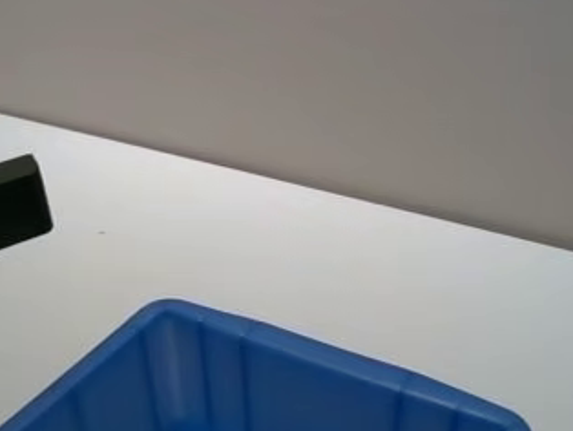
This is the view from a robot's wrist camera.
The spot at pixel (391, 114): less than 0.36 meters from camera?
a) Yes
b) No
b
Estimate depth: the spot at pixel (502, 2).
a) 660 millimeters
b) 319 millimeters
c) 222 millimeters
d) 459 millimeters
d
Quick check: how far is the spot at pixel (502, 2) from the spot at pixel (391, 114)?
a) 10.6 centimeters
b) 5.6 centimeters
a
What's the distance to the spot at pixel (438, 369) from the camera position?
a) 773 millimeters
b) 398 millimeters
b
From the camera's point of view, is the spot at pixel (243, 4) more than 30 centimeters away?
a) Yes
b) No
a
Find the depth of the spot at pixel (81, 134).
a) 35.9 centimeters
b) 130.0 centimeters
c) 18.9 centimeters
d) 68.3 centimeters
d
